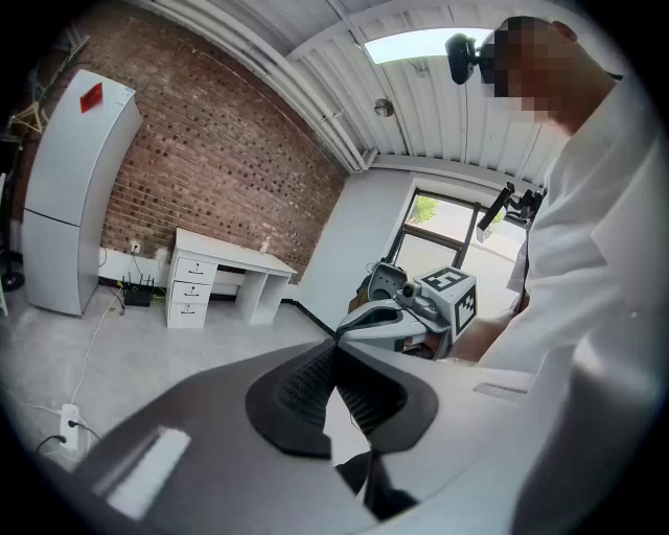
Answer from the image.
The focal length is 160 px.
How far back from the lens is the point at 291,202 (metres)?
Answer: It's roughly 2.03 m from the lens.
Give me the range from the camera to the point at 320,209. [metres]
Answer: Roughly 2.47 m from the viewpoint.
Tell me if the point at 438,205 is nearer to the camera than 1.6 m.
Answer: no
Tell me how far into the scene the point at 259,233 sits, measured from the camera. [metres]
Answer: Roughly 1.86 m from the viewpoint.
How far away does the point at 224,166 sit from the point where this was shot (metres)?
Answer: It's roughly 1.25 m from the lens.
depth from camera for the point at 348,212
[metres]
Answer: Close to 2.51 m.
